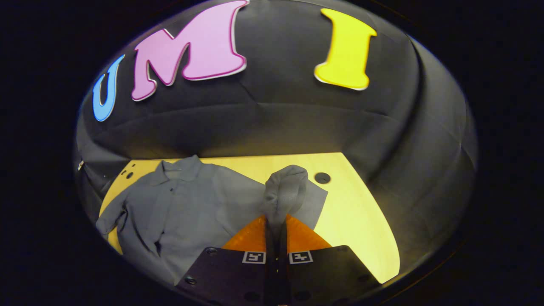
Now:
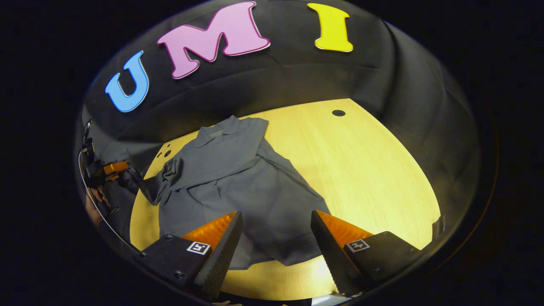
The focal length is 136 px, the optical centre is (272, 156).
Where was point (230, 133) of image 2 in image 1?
[186, 180]
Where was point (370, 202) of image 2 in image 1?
out of view
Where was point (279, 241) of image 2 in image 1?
out of view
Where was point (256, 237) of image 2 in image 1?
out of view
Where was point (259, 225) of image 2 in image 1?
out of view
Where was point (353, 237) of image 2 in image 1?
on the gripper
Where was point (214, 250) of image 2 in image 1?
on the gripper
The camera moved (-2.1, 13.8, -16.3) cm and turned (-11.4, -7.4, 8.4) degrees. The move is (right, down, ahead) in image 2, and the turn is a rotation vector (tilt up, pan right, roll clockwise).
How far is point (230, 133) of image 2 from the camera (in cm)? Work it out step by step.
Same point in image 1: (186, 180)
Lens distortion: too large to triangulate
Depth ~ 53.1 cm
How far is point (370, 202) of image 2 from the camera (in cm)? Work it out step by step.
Same point in image 1: out of view, so can't triangulate
Depth ~ 21.9 cm
